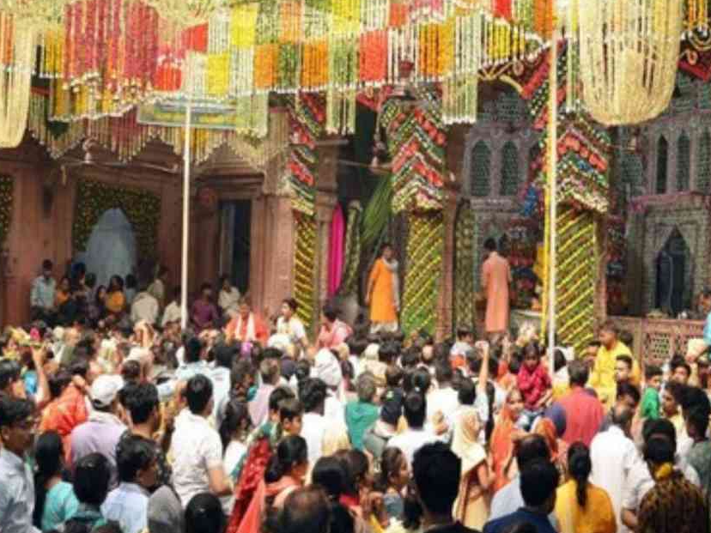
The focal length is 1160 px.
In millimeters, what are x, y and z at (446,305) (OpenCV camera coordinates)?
(1137, 495, 14573)

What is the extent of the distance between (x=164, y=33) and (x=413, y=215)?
12.5ft

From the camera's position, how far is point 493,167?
16.9 meters

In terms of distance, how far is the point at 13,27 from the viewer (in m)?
11.7

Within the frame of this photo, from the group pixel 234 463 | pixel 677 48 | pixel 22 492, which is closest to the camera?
pixel 22 492

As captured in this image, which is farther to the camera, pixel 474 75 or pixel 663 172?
pixel 663 172

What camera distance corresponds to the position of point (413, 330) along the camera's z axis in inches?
562

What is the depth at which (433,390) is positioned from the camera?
6.89 metres

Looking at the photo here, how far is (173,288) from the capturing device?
56.5ft

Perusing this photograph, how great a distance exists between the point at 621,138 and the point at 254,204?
530 cm

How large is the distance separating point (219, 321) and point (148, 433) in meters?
10.5

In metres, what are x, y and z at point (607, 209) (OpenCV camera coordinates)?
(2.68, -0.60, 12.31)

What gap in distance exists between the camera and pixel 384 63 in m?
12.4

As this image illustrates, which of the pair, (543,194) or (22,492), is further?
(543,194)

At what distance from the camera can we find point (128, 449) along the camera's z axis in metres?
4.11

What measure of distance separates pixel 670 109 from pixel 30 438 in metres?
13.1

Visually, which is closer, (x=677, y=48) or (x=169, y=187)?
(x=677, y=48)

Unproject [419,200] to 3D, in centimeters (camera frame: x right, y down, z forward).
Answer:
(77, -79, 1393)

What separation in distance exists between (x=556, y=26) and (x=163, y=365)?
4.24 metres

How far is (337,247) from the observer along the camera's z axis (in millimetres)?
16255

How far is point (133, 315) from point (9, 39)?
4.70m

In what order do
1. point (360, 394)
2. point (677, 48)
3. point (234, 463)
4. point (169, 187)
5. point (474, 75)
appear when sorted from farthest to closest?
point (169, 187)
point (474, 75)
point (677, 48)
point (360, 394)
point (234, 463)

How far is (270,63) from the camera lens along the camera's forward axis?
13276mm
